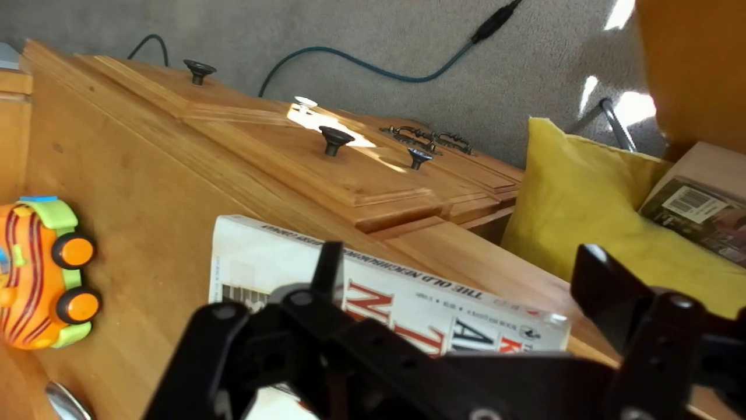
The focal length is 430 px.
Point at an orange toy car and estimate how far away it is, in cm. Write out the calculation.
Position in the image: (35, 275)
Opposite edges: (51, 197), (51, 347)
Apparent size = 347 - 197 = 150 px
True size: about 11.8 cm
Distance from the camera = focal length * true size / apparent size = 430 * 11.8 / 150 = 33.8 cm
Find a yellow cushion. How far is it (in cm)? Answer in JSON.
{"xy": [588, 204], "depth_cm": 38.6}
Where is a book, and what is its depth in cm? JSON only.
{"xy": [396, 291], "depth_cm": 17.2}
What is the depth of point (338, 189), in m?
0.277
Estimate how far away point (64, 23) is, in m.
1.994
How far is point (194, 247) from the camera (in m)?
0.274
